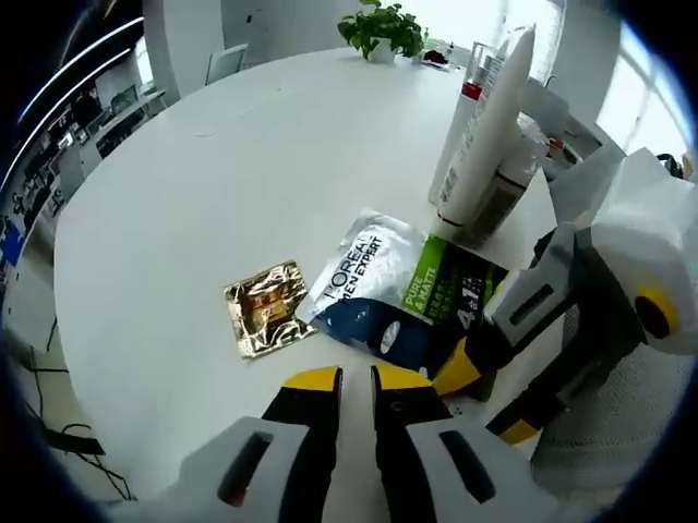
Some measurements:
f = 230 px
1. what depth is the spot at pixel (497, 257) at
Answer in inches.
about 7.6 in
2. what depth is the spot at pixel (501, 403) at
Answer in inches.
about 4.9 in
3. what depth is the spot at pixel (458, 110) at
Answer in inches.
about 5.5 in
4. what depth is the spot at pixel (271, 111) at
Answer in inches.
about 13.8 in
